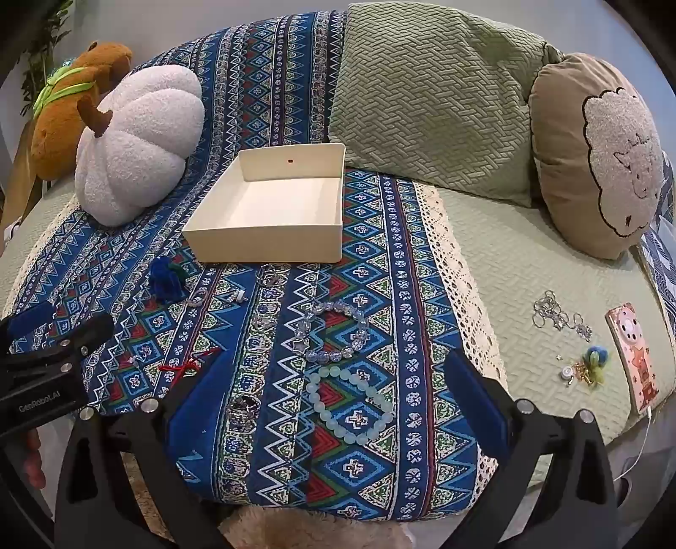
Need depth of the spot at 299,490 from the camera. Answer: 13.1 centimeters
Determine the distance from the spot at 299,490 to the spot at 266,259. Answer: 21.8 centimeters
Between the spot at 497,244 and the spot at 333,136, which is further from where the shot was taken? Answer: the spot at 333,136
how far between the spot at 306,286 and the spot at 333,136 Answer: 29.9 centimeters
